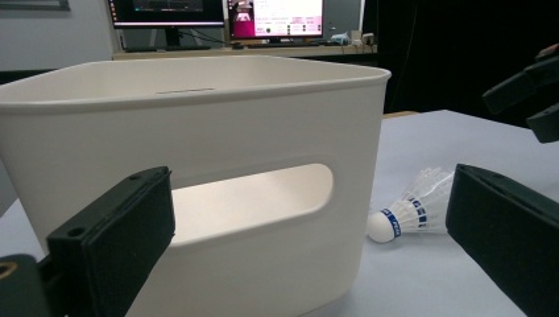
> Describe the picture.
A white plastic bin with a handle slot stands on a pale table beside a shuttlecock, with black gripper fingers in front and monitors in the background.
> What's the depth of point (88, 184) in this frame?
0.100 meters
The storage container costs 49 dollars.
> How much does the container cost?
49 dollars
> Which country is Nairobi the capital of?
Kenya
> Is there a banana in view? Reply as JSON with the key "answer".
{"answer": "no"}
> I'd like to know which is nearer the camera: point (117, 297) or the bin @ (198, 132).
Point (117, 297)
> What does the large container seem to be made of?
It seems to be made of plastic.
